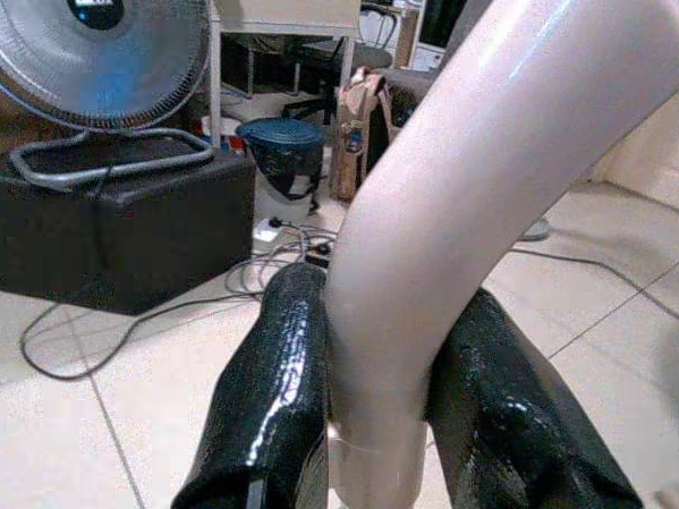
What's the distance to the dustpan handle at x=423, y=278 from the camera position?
6.5 cm.
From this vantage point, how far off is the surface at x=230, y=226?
108.8 cm.
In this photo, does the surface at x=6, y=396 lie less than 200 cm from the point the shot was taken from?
Yes.
